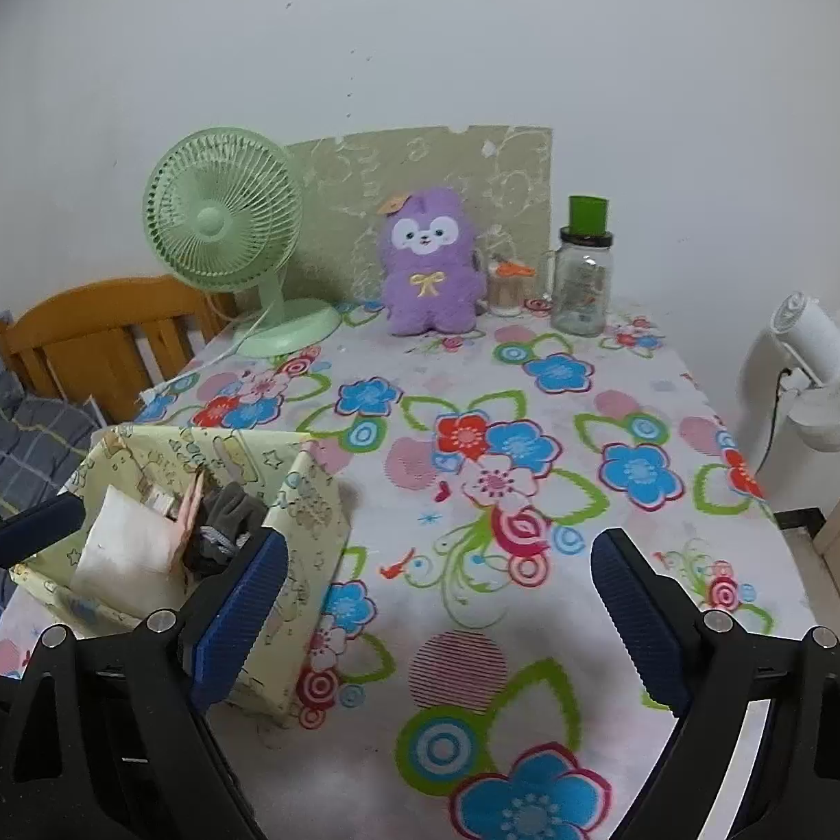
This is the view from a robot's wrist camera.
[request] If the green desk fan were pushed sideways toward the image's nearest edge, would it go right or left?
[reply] left
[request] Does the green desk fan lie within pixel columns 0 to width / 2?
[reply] yes
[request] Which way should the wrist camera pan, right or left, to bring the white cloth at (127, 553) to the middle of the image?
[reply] left
